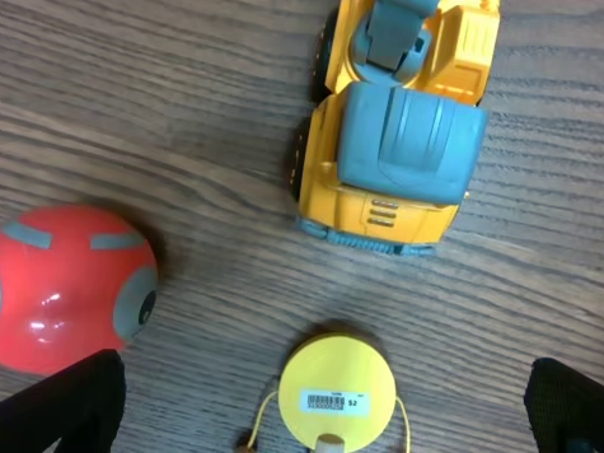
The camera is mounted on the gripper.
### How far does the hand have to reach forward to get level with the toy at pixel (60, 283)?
The toy at pixel (60, 283): 0.030 m.

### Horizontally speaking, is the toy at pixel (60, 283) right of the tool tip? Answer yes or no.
No.

